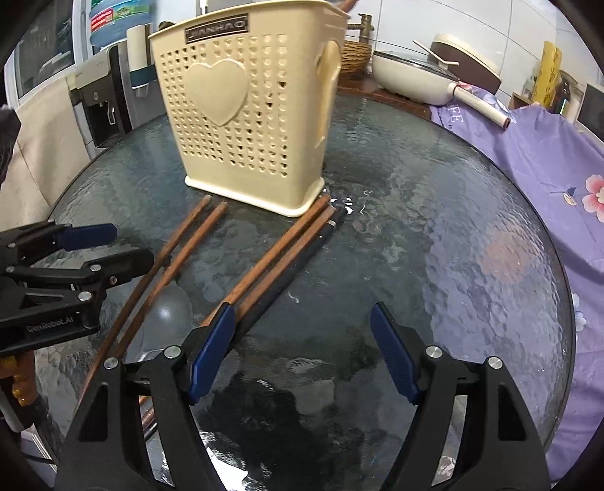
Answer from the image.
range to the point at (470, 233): 0.19 metres
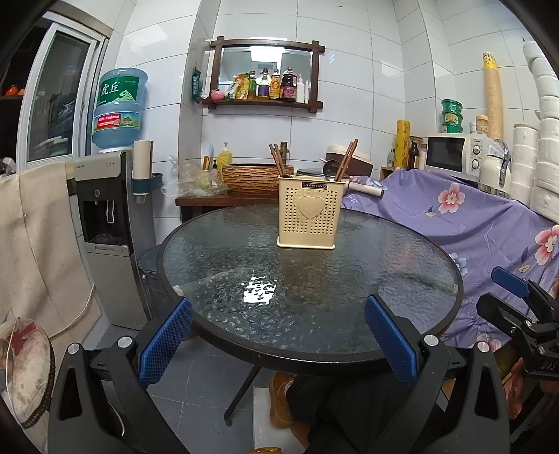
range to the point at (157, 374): 0.06 metres
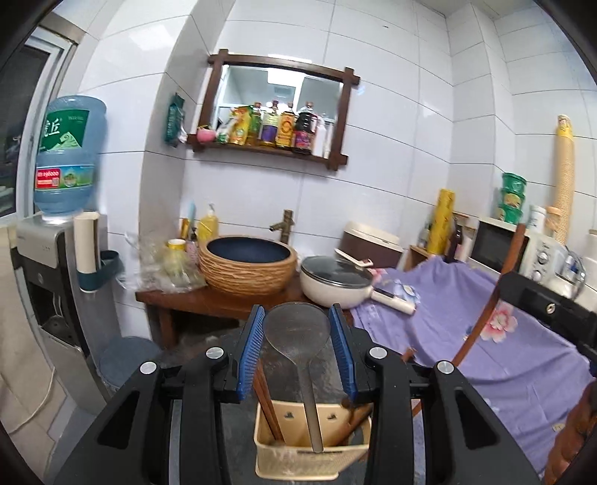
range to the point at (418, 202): 1.18 metres
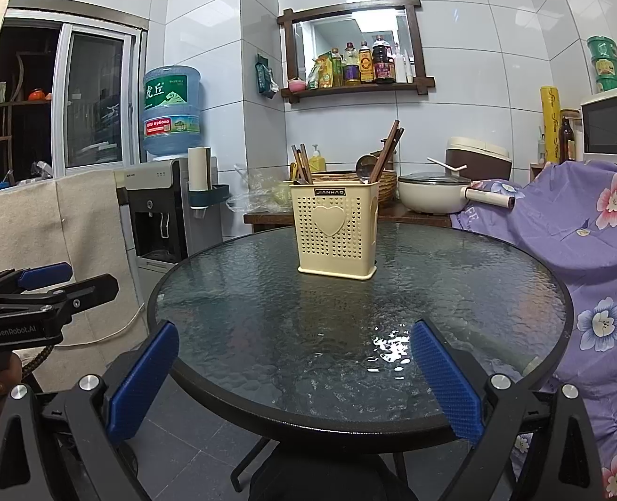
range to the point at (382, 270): 0.51 metres
